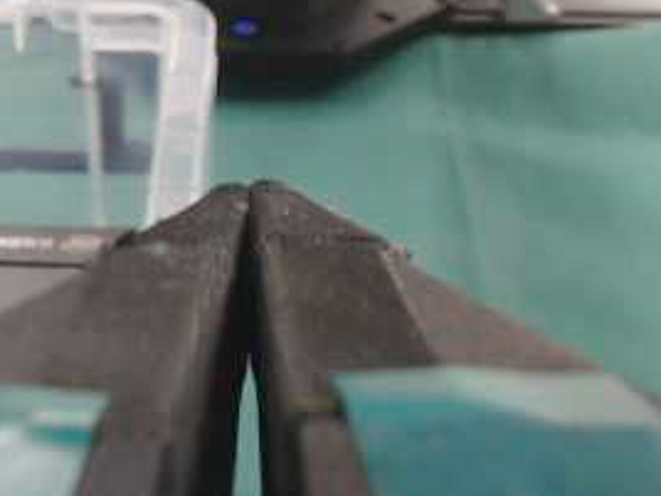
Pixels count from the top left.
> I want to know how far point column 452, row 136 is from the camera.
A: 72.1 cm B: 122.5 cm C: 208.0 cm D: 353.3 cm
A
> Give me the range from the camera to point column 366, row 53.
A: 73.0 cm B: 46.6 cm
A
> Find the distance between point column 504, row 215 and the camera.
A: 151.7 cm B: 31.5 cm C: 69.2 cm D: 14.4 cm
C
